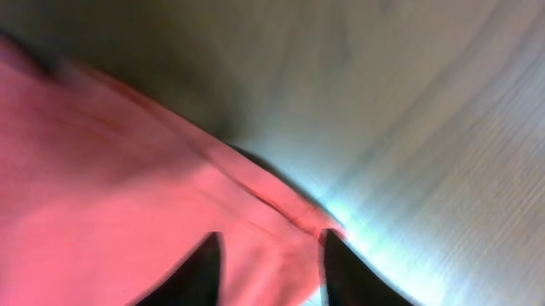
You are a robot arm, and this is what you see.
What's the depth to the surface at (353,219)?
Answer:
16.3 cm, roughly.
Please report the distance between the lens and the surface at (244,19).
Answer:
Its depth is about 12.5 cm.
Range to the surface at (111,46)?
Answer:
Around 11.5 cm.
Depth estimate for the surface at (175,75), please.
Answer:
The surface at (175,75) sits about 12.4 cm away.
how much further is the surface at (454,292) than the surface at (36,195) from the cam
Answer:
Approximately 7.6 cm.
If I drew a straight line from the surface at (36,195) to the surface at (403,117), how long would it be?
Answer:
Around 18.6 cm.
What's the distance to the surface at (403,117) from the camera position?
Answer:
That's 15.5 cm.
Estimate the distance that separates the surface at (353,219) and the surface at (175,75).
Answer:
roughly 12.4 cm
